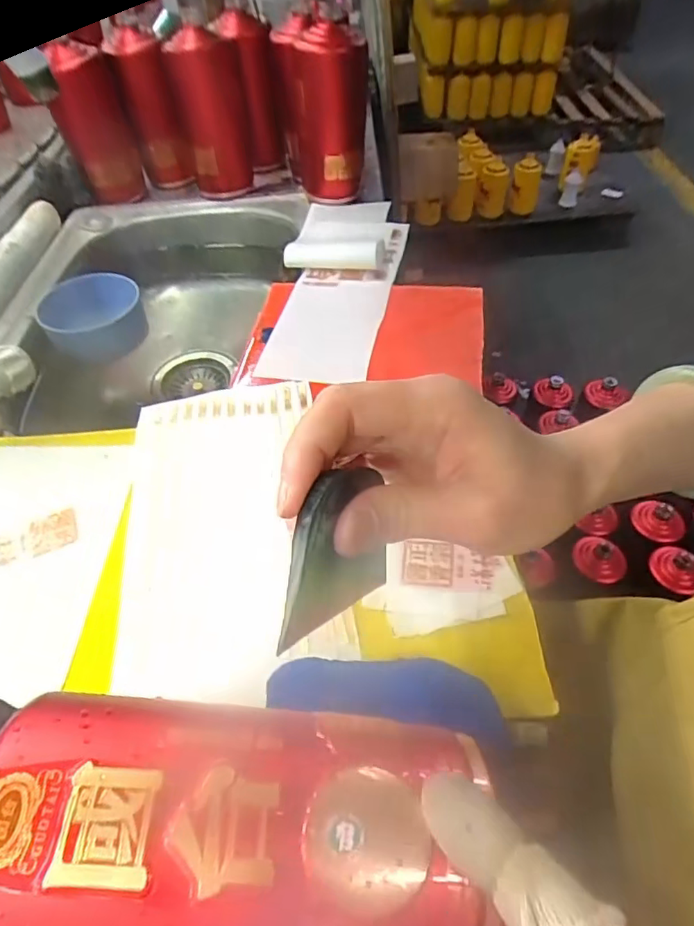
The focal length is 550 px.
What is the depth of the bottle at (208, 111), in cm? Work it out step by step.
Opposite edges: (183, 0), (236, 197)
Actual size ≈ 25.1 cm
Apparent size = √((236 - 183)² + (197 - 0)²) = 204 px
Depth = focal length × actual size / apparent size = 550 × 25.1 / 204 = 67.7 cm
